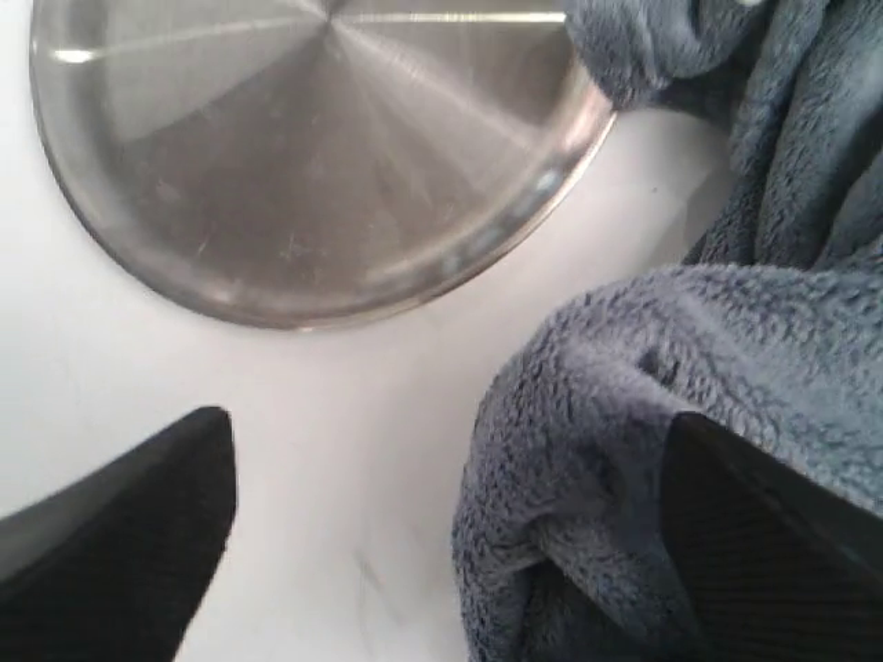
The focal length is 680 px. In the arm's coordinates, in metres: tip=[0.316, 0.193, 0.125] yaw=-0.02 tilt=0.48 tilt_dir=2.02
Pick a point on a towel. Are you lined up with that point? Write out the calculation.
Towel: at (787, 251)
Where the gripper would land: (522, 420)
Error right in the picture: about 0.081 m
Error up in the picture: about 0.056 m
Picture right, in the arm's axes = (cos(yaw), sin(yaw)) = (cos(-0.02), sin(-0.02)) = (1.000, -0.020)
Picture up, in the arm's axes = (-sin(yaw), cos(yaw)) = (0.020, 1.000)
Move = error right * picture right + error up * picture up = 0.081 * (1.000, -0.020) + 0.056 * (0.020, 1.000) = (0.082, 0.054) m
Goal = tip + move = (0.316, 0.193) + (0.082, 0.054) = (0.398, 0.247) m
Distance to move = sqrt(0.082^2 + 0.054^2) = 0.098 m
Lined up (within 0.02 m)? 0.098 >= 0.02, so no
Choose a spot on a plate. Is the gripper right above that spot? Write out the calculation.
Plate: at (293, 164)
Where the gripper would land: (522, 420)
Error right in the picture: about -0.098 m
Error up in the picture: about 0.103 m
Picture right, in the arm's axes = (cos(yaw), sin(yaw)) = (cos(-0.02), sin(-0.02)) = (1.000, -0.020)
Picture up, in the arm's axes = (-sin(yaw), cos(yaw)) = (0.020, 1.000)
Move = error right * picture right + error up * picture up = -0.098 * (1.000, -0.020) + 0.103 * (0.020, 1.000) = (-0.096, 0.105) m
Goal = tip + move = (0.316, 0.193) + (-0.096, 0.105) = (0.220, 0.298) m
Distance to move = sqrt((-0.096)^2 + 0.105^2) = 0.142 m
Lined up (within 0.02 m)? 0.142 >= 0.02, so no
